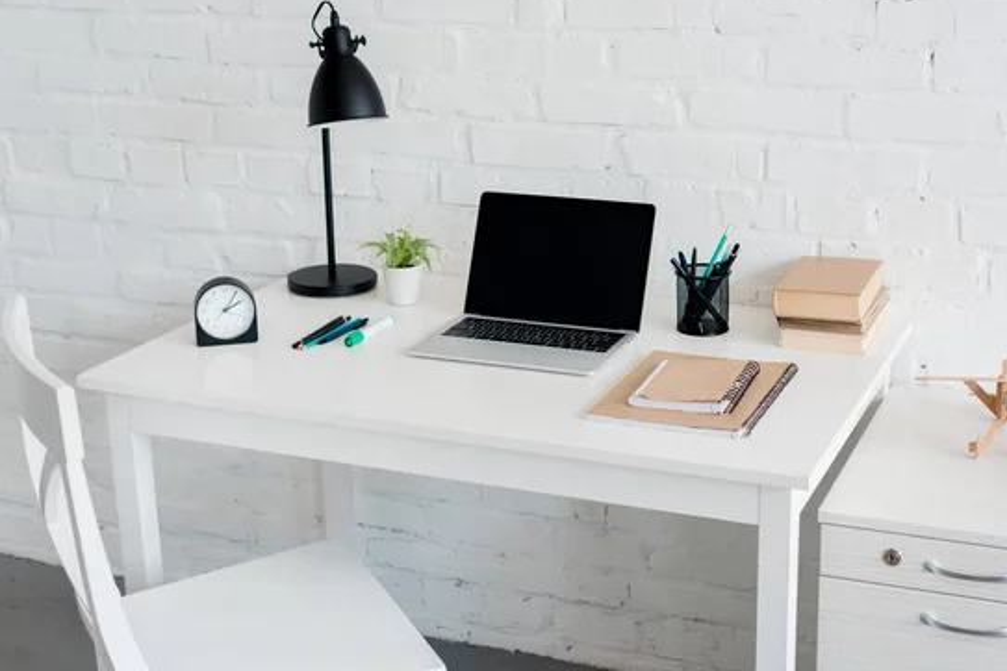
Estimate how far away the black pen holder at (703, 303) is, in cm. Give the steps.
Opposite edges: (714, 271), (714, 335)
Actual size across the line of sight ≈ 9.6 cm
Apparent size = 335 - 271 = 64 px
Focal length ≈ 1480 px
Depth = focal length × actual size / apparent size = 1480 × 9.6 / 64 = 222.0 cm
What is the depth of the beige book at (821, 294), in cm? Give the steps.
Opposite edges: (775, 286), (879, 293)
Actual size across the line of sight ≈ 14.9 cm
Apparent size = √((879 - 775)² + (293 - 286)²) = 104 px
Depth = focal length × actual size / apparent size = 1480 × 14.9 / 104 = 212.0 cm
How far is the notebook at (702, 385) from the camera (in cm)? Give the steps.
Opposite edges: (628, 402), (759, 366)
Actual size across the line of sight ≈ 18.1 cm
Apparent size = √((759 - 628)² + (402 - 366)²) = 136 px
Depth = focal length × actual size / apparent size = 1480 × 18.1 / 136 = 197.0 cm
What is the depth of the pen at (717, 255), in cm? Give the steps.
Opposite edges: (730, 229), (705, 277)
Actual size across the line of sight ≈ 8.1 cm
Apparent size = √((730 - 705)² + (277 - 229)²) = 54 px
Depth = focal length × actual size / apparent size = 1480 × 8.1 / 54 = 222.0 cm
